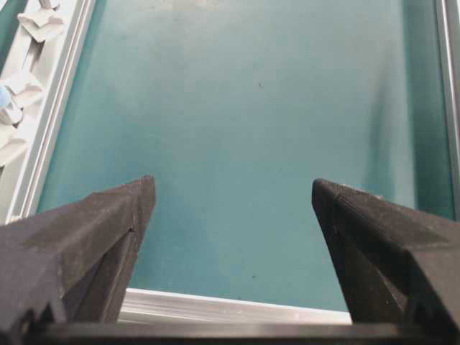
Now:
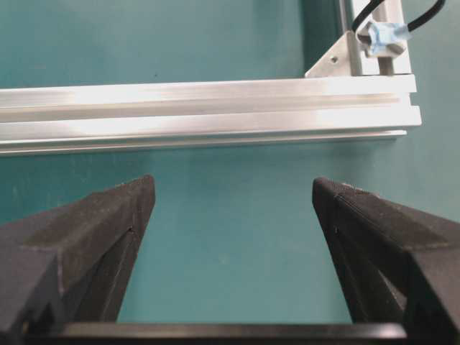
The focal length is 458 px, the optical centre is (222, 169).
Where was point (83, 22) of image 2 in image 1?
[186, 204]
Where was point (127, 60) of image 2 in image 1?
[227, 253]
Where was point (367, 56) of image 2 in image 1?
out of view
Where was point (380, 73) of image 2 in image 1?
out of view
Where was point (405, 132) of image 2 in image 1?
out of view
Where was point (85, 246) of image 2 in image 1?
on the gripper
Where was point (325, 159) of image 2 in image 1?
out of view
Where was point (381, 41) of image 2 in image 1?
out of view
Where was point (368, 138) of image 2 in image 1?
out of view
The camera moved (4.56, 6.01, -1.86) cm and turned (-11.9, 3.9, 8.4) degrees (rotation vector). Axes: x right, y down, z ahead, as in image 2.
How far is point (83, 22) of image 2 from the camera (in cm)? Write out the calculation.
In image 1: (186, 204)
Lens distortion: small
With the camera's turn undone = (186, 204) rotated by (11.9, -3.9, -8.4) degrees = (153, 116)
Parallax in y = 116 - 22 = 94 px
Pixels from centre = 116 - 169 = -53 px
Depth = (focal length * move down - pixels from centre * move ahead) / parallax = (458 * 6.01 - (-53) * (-1.86)) / 94 = (2752.58 - 98.58) / 94 = 2654 / 94 = 28.2 cm
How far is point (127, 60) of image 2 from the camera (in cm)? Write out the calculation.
In image 1: (227, 253)
Lens distortion: small
With the camera's turn undone = (227, 253) rotated by (11.9, -3.9, -8.4) degrees = (201, 158)
Parallax in y = 158 - 60 = 98 px
Pixels from centre = 158 - 169 = -11 px
Depth = (focal length * move down - pixels from centre * move ahead) / parallax = (458 * 6.01 - (-11) * (-1.86)) / 98 = (2752.58 - 20.46) / 98 = 2732.12 / 98 = 27.9 cm
